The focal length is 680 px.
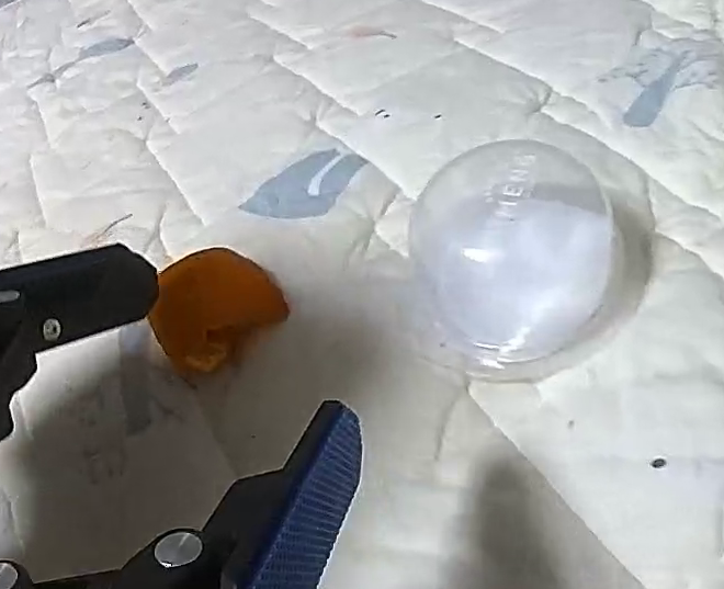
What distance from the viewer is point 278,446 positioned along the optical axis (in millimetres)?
183

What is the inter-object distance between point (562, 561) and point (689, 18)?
244mm

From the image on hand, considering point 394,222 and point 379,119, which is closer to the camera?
point 394,222

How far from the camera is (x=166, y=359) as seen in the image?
21.7 cm

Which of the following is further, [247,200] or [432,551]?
[247,200]

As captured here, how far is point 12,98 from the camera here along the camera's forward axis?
434mm

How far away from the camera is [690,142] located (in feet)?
0.68

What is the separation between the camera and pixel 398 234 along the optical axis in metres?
0.22

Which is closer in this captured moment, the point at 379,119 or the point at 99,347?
the point at 99,347

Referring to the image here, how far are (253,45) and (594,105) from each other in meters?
0.20

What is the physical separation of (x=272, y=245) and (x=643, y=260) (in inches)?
4.92

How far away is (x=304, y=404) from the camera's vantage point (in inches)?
7.45

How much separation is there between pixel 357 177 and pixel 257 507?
17.0cm

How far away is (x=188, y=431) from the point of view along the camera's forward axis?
0.20 meters

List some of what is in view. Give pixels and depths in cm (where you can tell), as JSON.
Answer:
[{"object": "clear dome", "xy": [530, 274]}, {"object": "orange peel", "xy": [217, 307], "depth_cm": 20.5}]

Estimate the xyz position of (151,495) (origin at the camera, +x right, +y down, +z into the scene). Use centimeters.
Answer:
(-6.4, 5.8, 18.6)

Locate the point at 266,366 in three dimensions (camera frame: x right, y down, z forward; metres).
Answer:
(-0.029, 0.022, 0.202)

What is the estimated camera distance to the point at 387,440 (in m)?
0.17
